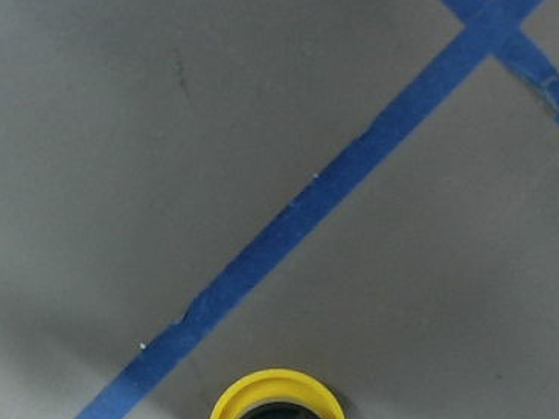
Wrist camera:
Prompt: Between the spot at pixel (475, 252) and the spot at pixel (51, 351), what's the distance? [cm] Tell me briefly.
Response: 13.1 cm

Prompt: How far does the camera sit from the spot at pixel (75, 73)? [cm] Tell me briefly.
Response: 20.3 cm from the camera.

Prompt: How far is the spot at pixel (480, 247) from me, looking through this camera? [cm] Tell me briefly.
Response: Maybe 21.4 cm.

Prompt: Camera distance of the spot at pixel (51, 351)? [cm] Tell me briefly.
Response: Approximately 20.6 cm.

